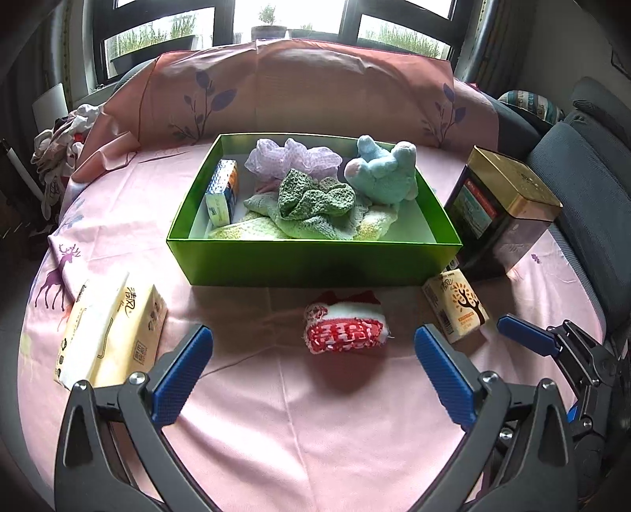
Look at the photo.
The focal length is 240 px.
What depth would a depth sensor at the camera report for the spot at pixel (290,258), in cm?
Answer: About 20.0 cm.
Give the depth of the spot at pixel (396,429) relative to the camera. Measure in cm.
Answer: About 15.8 cm.
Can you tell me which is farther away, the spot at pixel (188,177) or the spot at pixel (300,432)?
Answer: The spot at pixel (188,177).
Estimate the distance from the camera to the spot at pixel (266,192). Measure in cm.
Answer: About 27.8 cm.
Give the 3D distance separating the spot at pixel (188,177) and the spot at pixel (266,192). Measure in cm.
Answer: About 16.1 cm.
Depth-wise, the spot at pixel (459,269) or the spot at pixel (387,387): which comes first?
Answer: The spot at pixel (387,387).
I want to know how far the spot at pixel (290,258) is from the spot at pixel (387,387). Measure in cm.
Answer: About 14.1 cm.
